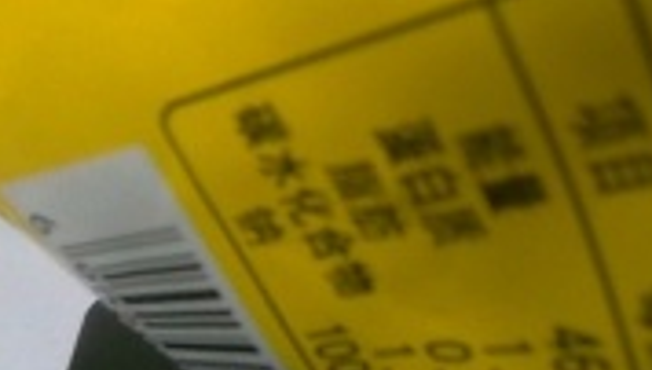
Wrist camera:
### Let me know the depth of the pouch @ 613,71.
The distance between the camera and the pouch @ 613,71 comes out to 0.041 m.

### What's the straight distance from the pouch @ 613,71 over to point 53,298?
The actual distance between the pouch @ 613,71 and point 53,298 is close to 0.165 m.

### From this vantage point, how far off is point 53,298?
From where the picture was taken, point 53,298 is about 0.184 m away.

### Is point 221,217 further back in the scene than point 133,364? Write 1 for yes and 0 for no.
0

### Estimate, in the real 3D scene, the distance from point 551,133 to point 133,364.
The straight-line distance between point 551,133 and point 133,364 is 0.052 m.

### Distance of point 551,133 from the lens?
From where the picture was taken, point 551,133 is about 0.044 m away.

### Give an estimate of the distance between point 152,163 and point 221,217.
A straight line from point 152,163 to point 221,217 would be 0.006 m long.

### From the camera, how far is point 119,12?
From where the picture was taken, point 119,12 is about 0.047 m away.

